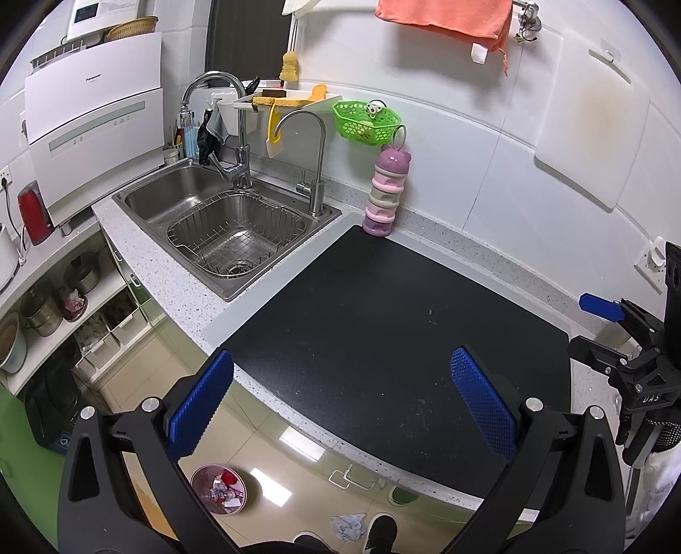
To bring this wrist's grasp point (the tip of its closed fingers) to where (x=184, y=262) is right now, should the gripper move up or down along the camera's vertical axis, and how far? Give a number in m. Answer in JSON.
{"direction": "up", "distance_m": 0.063}

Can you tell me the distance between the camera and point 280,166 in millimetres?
787

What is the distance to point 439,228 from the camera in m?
0.625

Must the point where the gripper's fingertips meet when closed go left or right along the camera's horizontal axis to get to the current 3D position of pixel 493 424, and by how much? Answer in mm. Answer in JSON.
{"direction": "right", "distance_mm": 53}

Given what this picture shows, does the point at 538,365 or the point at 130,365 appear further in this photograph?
the point at 130,365

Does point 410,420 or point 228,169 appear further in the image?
point 228,169

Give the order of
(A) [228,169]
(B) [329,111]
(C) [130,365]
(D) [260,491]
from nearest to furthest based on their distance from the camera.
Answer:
(B) [329,111] → (A) [228,169] → (D) [260,491] → (C) [130,365]

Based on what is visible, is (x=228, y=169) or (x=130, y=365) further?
(x=130, y=365)

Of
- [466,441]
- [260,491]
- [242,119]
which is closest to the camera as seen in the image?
[466,441]

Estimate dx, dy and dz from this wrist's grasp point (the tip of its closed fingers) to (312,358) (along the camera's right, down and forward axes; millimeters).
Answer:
(-41, 90, 253)

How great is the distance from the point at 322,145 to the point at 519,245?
53.1cm

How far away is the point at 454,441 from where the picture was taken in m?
0.301

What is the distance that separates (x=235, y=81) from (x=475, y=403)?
795mm

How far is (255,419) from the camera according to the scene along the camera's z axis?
0.989m

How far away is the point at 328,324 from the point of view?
1.426 ft

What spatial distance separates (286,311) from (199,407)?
0.371 meters

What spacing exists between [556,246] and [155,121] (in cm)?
131.9

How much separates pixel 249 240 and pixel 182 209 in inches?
15.26

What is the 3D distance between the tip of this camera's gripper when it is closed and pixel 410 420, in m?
0.280

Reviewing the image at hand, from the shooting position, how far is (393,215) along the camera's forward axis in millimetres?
612

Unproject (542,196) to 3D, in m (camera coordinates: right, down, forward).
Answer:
(0.454, -0.179, 0.435)

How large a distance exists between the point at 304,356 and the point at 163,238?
469 mm

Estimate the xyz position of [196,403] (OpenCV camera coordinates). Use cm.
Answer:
(-4.8, 4.3, 7.1)

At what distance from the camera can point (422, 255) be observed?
0.612 metres

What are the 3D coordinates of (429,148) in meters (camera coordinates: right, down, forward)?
(0.209, -0.296, 0.534)

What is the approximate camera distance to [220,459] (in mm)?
824

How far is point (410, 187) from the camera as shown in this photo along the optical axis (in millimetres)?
616
